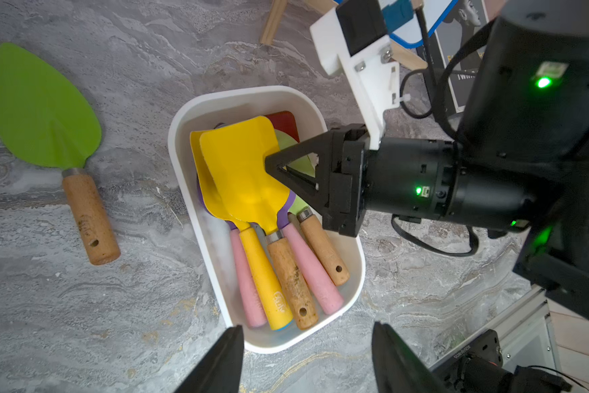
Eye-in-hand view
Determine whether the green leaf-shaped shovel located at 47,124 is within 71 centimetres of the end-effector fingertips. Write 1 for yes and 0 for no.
1
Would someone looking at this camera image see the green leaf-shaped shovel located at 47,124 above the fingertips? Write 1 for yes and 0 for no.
1
